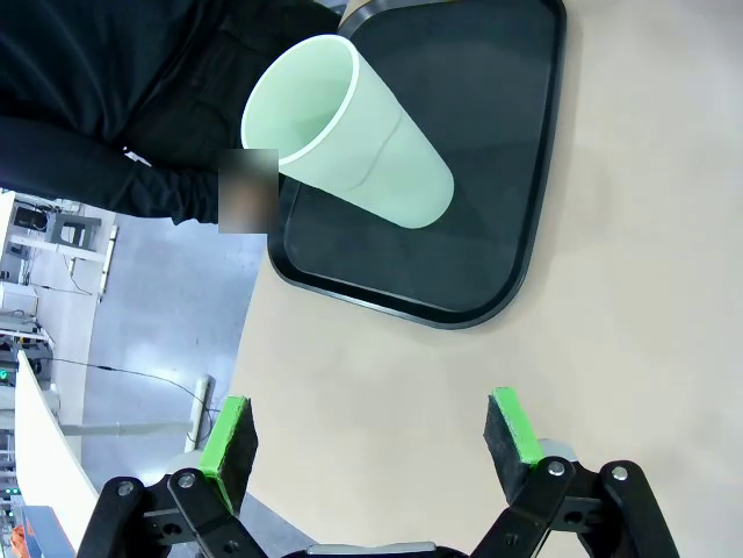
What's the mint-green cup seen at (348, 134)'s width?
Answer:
Probably around 7.1 cm.
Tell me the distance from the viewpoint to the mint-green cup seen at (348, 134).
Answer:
I'd estimate 21.1 cm.
